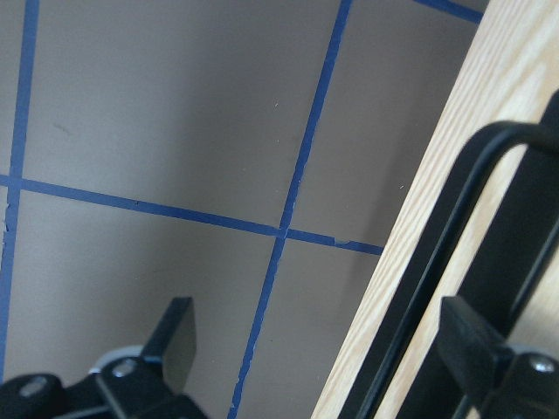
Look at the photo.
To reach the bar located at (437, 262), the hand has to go right.
